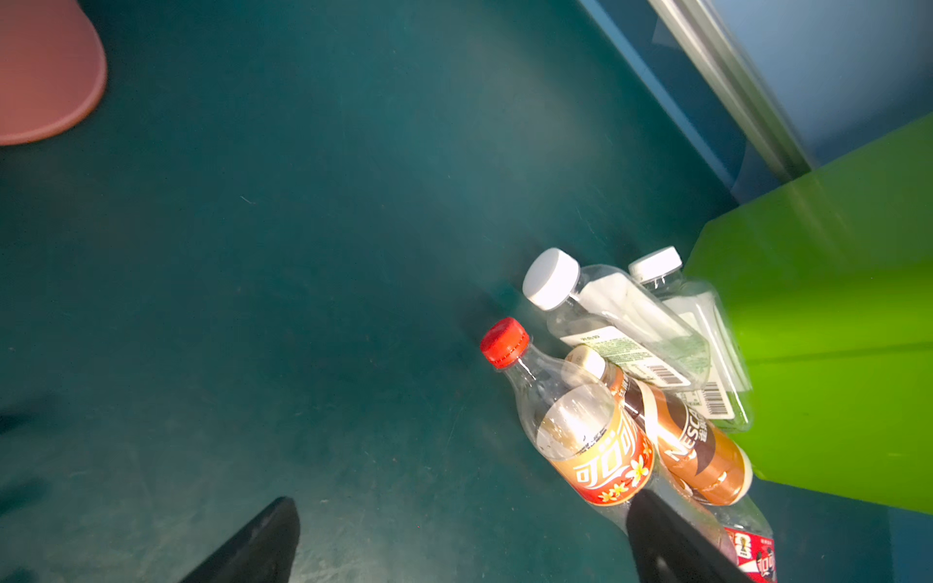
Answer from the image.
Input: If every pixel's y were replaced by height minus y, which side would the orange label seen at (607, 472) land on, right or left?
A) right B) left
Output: A)
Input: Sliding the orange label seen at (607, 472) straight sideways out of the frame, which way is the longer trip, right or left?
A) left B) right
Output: A)
